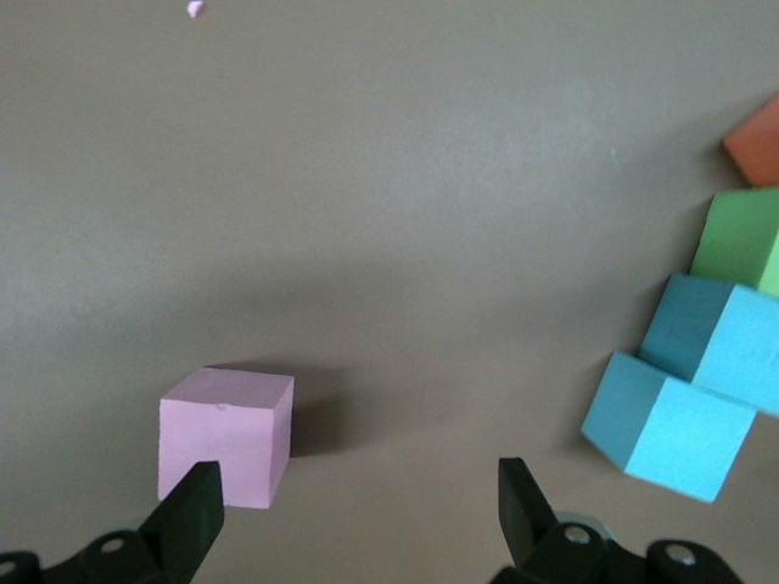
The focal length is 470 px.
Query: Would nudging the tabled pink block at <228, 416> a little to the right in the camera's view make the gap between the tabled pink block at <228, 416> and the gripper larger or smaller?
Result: smaller
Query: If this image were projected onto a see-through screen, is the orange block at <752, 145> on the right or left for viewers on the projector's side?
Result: right
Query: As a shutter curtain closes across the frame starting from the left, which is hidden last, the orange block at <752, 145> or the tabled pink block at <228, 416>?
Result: the orange block
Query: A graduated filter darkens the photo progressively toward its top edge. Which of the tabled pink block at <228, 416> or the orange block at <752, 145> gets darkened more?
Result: the orange block
